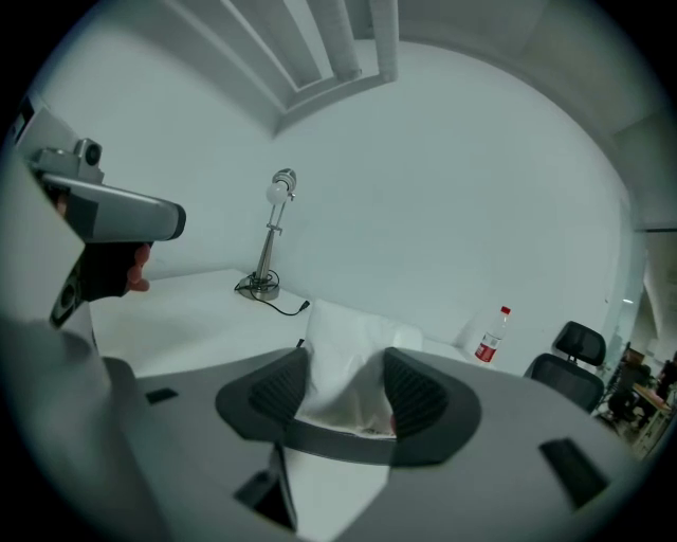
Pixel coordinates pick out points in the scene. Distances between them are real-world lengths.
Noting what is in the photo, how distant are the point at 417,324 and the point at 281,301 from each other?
20.12 inches

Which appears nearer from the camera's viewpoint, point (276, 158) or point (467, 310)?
point (467, 310)

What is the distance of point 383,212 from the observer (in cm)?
55.3

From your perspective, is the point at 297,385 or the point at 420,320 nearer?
the point at 297,385

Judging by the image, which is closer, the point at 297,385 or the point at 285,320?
the point at 297,385

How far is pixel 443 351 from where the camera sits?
0.47 m

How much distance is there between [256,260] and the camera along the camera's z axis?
0.72 meters

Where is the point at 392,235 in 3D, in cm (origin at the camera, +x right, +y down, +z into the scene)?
(18.6, -12.4, 55.2)

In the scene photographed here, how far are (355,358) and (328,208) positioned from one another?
0.59 meters

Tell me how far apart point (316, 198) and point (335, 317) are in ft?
1.96

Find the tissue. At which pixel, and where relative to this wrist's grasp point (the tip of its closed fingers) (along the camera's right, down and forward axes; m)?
(345, 344), offset (0.010, 0.003, 0.006)

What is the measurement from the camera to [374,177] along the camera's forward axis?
547 mm

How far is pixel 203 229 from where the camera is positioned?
0.50 meters

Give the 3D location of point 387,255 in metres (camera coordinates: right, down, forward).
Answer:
(0.168, -0.052, 0.565)

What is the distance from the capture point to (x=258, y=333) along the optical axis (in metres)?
0.35

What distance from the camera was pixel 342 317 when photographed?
0.12m

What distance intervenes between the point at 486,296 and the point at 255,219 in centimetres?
105.1

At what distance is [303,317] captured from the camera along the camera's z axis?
1.600 feet
